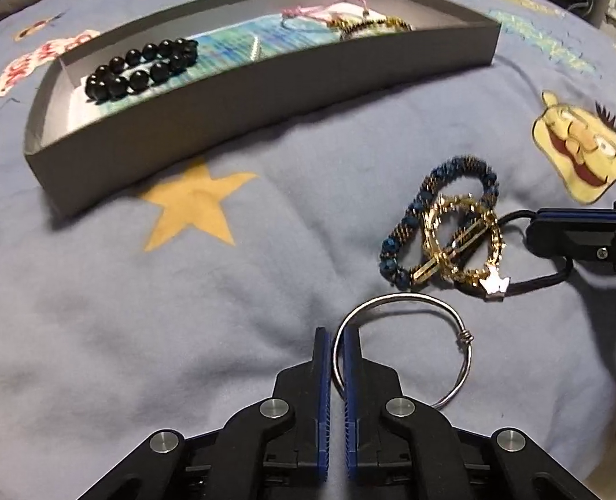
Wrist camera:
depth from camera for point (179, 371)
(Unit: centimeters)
Looks like 10.7 cm.
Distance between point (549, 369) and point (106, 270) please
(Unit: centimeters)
Around 17.3 cm, point to point.
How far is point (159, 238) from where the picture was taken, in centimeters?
Approximately 13.1 cm.
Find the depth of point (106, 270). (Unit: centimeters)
About 12.1 cm from the camera.
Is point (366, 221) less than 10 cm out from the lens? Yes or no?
No
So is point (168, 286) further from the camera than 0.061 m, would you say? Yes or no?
Yes
